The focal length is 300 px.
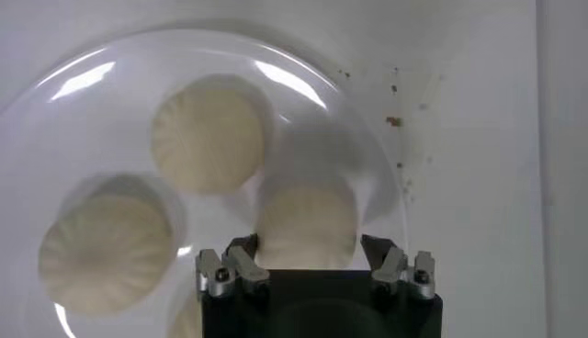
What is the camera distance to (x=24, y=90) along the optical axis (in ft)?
0.723

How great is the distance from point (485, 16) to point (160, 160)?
1.020ft

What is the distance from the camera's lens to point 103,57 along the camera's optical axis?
21.0 centimetres

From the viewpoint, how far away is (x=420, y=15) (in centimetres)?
26.7

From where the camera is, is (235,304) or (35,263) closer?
(235,304)

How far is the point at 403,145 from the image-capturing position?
0.863 ft

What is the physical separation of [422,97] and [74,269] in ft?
0.970

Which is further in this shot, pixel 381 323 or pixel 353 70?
pixel 353 70

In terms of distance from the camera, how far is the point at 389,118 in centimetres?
26.2

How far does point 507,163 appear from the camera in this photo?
0.278m

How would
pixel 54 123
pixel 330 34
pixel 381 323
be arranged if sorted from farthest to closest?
pixel 330 34
pixel 54 123
pixel 381 323

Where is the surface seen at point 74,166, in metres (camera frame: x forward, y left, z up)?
(0.217, 0.162, 0.003)

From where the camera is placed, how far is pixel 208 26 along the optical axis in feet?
0.788

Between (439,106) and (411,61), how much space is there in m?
0.048

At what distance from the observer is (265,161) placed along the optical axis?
0.242 meters

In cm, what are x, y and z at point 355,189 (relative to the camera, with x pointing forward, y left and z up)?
(25.0, -4.8, -1.6)

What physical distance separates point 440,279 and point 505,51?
8.64 inches

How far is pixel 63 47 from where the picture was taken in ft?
0.737

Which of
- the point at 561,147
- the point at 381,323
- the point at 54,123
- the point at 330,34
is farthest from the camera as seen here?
the point at 561,147

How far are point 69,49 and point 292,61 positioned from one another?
0.169 m

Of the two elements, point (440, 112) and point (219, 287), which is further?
point (440, 112)

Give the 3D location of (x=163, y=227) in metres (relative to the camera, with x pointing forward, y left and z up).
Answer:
(0.222, 0.099, -0.042)

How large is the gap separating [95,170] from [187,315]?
0.441ft
